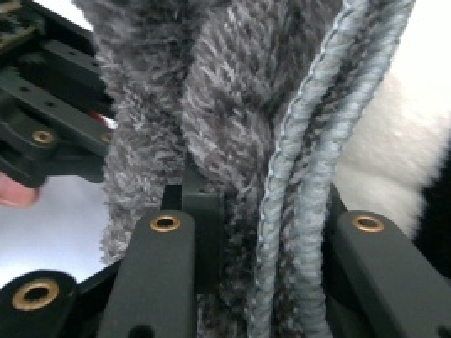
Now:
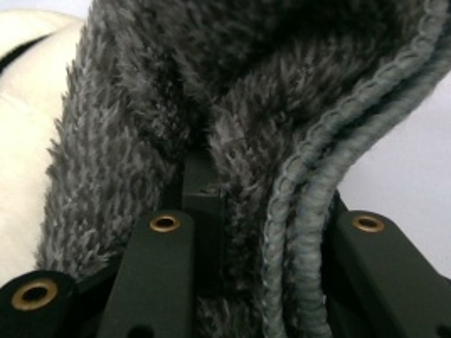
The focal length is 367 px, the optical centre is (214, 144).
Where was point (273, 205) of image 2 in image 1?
moved
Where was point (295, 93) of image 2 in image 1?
moved
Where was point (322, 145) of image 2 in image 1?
moved
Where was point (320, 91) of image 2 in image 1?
moved
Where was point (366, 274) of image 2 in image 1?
on the gripper
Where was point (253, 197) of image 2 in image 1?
moved
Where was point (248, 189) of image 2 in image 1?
moved
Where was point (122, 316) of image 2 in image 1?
on the gripper
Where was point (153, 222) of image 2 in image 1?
on the gripper
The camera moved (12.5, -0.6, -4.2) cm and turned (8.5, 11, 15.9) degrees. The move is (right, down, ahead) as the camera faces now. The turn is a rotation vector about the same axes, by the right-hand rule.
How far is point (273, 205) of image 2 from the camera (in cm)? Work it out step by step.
In image 1: it moved, so can't triangulate
Depth ≈ 7.2 cm
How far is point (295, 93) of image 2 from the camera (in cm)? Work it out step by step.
In image 1: it moved, so can't triangulate
Depth ≈ 7.2 cm
